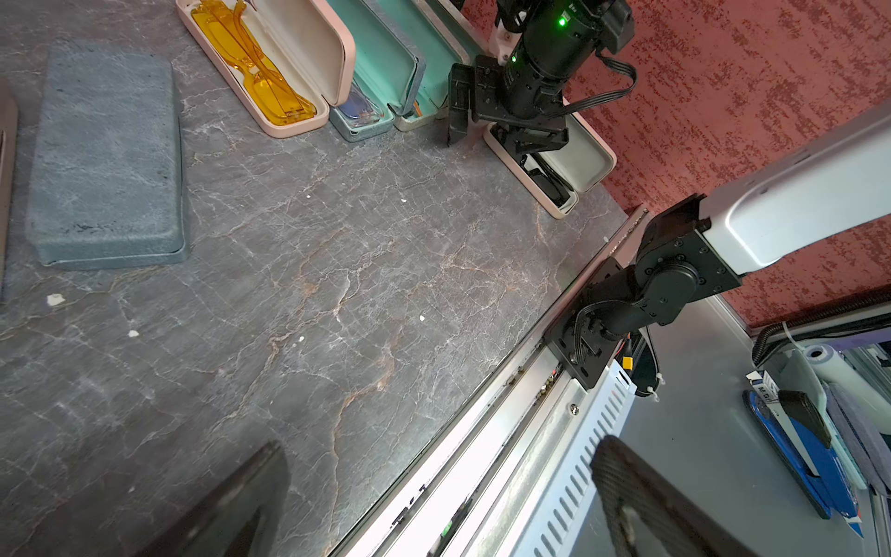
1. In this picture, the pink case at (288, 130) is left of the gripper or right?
My answer: left.
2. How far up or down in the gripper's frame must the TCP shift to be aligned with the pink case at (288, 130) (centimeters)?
It's 6.9 centimeters up in the gripper's frame.
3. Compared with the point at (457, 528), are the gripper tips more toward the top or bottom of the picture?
The gripper tips are nearer the top of the picture than the point at (457, 528).
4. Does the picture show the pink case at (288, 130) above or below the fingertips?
In the picture, the pink case at (288, 130) is above the fingertips.
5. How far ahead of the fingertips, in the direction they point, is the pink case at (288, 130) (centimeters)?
26.5 centimeters.
